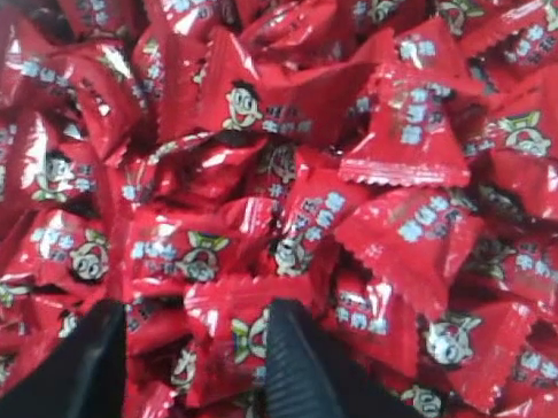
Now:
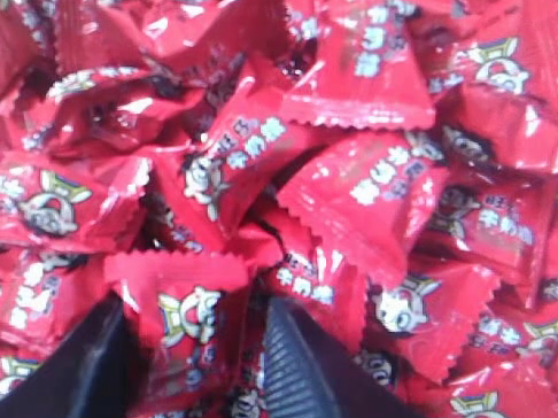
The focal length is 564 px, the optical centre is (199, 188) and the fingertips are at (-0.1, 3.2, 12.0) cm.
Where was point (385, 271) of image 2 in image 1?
[428, 301]
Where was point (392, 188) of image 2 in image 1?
[433, 229]
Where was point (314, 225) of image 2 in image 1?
[365, 259]
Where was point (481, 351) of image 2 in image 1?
[524, 385]
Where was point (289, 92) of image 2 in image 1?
[346, 158]
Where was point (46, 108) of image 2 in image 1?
[150, 160]
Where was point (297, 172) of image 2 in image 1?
[352, 214]
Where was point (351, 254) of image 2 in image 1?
[398, 285]
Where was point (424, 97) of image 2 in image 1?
[460, 160]
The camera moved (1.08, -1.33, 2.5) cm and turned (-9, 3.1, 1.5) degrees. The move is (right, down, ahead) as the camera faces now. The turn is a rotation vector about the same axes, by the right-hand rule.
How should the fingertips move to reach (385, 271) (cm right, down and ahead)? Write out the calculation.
Match in image 1: (428, 301)
Lens distortion: small
Corrected for the turn = (428, 301) rotated by (9, -3.1, -1.5) degrees = (391, 204)
Shift in y = 204 - 271 = -67 px
Pixels from centre = 204 - 188 = 16 px
Depth = (focal length * move down - pixels from centre * move ahead) / shift = (564 * (-1.33) - 16 * 2.5) / (-67) = (-750.12 - 40) / (-67) = -790.12 / (-67) = 11.8 cm
Right of the camera = (x - centre x) * depth / focal length = (385 - 199) * 11.8 / 564 = 3.9 cm
Down from the camera = (y - centre y) * depth / focal length = (271 - 188) * 11.8 / 564 = 1.7 cm
From the fingertips = (right, down, depth) - fingertips = (3.9, 1.7, 11.8) - (-0.1, 3.2, 12.0) = (4.0, -1.5, -0.2) cm
Between the fingers? maybe
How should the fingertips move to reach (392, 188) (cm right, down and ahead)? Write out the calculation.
Match in image 1: (433, 229)
Lens distortion: small
Corrected for the turn = (433, 229) rotated by (9, -3.1, -1.5) degrees = (398, 135)
Shift in y = 135 - 188 = -53 px
Pixels from centre = 135 - 188 = -53 px
Depth = (focal length * move down - pixels from centre * move ahead) / shift = (564 * (-1.33) - (-53) * 2.5) / (-53) = (-750.12 - (-132.5)) / (-53) = -617.62 / (-53) = 11.7 cm
Right of the camera = (x - centre x) * depth / focal length = (392 - 199) * 11.7 / 564 = 4.0 cm
Down from the camera = (y - centre y) * depth / focal length = (188 - 188) * 11.7 / 564 = 0.0 cm
From the fingertips = (right, down, depth) - fingertips = (4.0, 0.0, 11.7) - (-0.1, 3.2, 12.0) = (4.1, -3.2, -0.3) cm
Between the fingers? no
